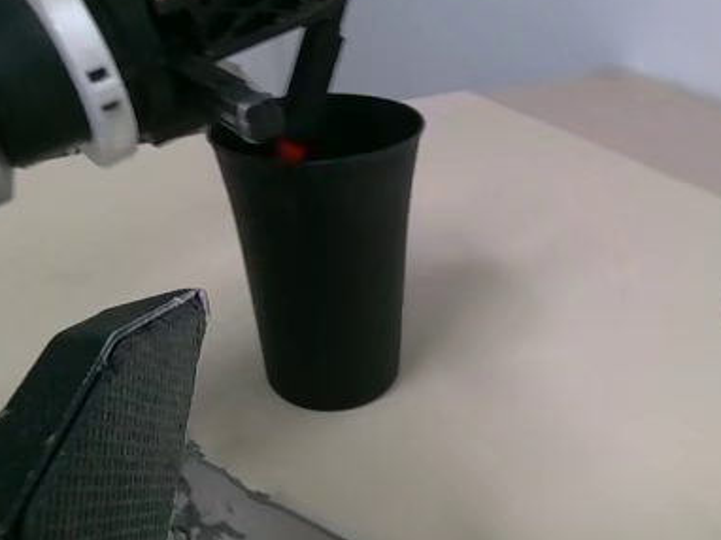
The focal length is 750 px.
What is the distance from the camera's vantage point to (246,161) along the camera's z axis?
0.755 feet

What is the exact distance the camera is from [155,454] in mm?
83

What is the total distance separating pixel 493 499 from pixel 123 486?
0.665 feet

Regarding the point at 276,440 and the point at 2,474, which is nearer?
the point at 2,474

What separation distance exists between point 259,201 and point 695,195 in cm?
34.5

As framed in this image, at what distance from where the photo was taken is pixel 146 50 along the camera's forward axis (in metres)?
0.20

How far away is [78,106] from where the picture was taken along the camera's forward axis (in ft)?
0.65

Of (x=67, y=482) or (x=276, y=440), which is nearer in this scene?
(x=67, y=482)

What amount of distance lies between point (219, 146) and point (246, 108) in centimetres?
5.3

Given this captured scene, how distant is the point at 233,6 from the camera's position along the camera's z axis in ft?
0.69

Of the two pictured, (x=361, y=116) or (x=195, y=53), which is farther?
(x=361, y=116)

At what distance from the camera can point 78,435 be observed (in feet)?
0.22

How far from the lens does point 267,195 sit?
24.0 centimetres

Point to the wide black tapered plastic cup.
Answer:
(321, 252)

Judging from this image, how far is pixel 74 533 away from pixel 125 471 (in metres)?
0.01

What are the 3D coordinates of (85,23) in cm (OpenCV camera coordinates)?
(-7.0, -6.3, 19.1)

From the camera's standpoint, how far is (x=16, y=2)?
0.19 metres

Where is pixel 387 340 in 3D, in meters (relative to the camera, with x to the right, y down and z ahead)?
(0.012, 0.029, 0.307)
